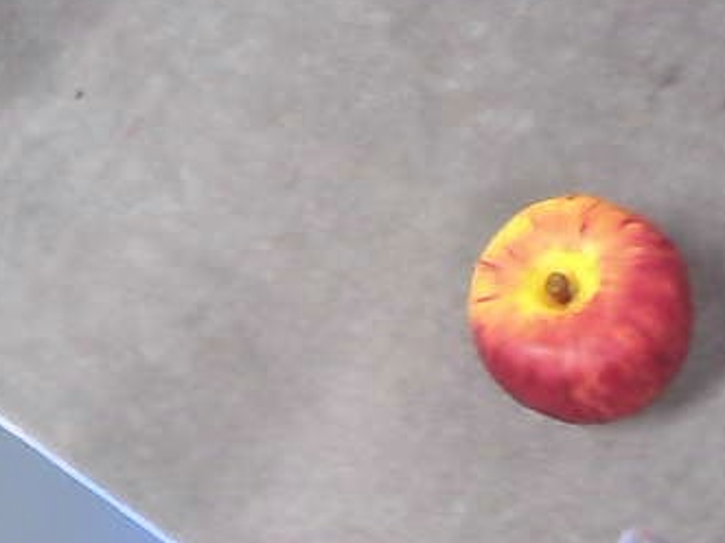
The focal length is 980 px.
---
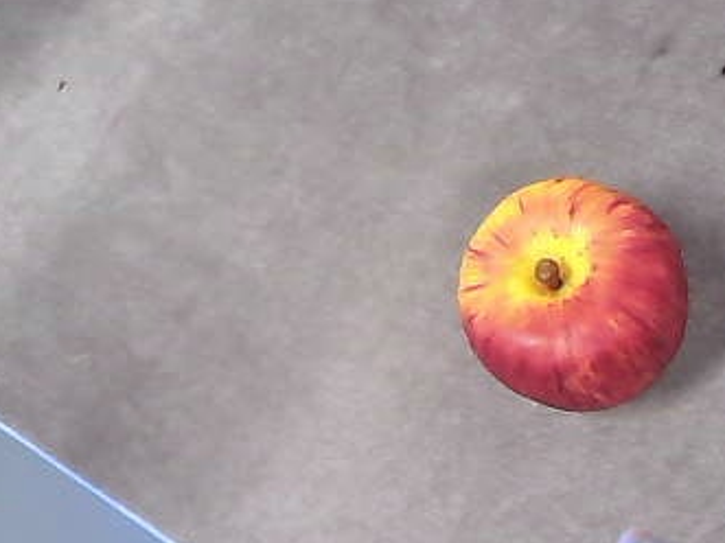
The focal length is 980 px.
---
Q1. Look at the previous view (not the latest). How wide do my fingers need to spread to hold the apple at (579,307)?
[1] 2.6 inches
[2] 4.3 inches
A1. 1

